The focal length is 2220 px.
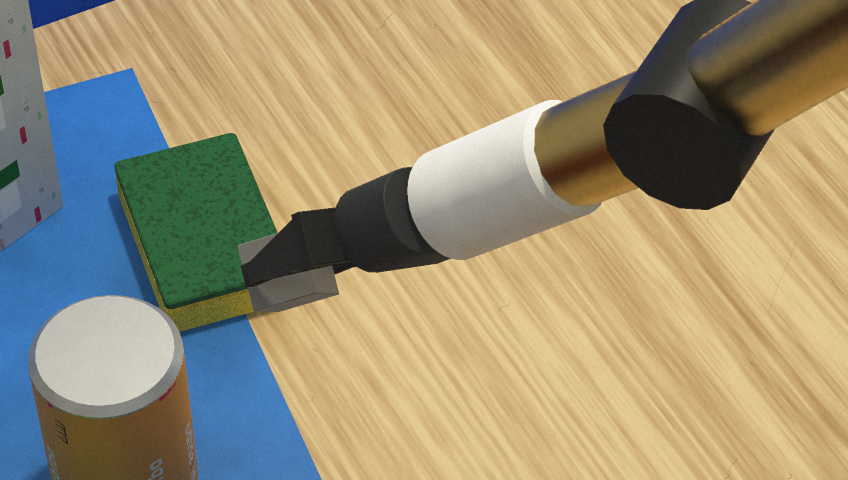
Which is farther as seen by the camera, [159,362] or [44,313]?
[44,313]

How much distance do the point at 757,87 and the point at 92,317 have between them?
0.42m

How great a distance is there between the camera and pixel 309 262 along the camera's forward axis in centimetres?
91.4

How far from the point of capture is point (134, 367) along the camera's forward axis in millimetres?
1049

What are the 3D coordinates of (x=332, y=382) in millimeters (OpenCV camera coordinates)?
(-49, 76, 1183)

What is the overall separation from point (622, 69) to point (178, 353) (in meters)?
0.40

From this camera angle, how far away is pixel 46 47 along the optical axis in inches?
53.03

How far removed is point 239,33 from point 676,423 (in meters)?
0.38

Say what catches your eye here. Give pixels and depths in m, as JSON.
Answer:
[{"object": "sponge", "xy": [194, 226], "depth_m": 1.217}]

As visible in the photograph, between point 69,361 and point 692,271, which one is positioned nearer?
point 69,361

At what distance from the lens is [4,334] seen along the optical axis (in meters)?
1.20

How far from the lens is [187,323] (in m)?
1.20

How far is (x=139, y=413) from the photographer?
1041 millimetres

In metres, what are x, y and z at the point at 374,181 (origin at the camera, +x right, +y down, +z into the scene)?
(-0.021, -0.024, 0.919)

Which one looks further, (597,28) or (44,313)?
(597,28)

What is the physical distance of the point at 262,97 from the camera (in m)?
1.32

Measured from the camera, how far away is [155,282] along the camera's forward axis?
3.939ft

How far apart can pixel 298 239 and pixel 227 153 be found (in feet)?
1.13
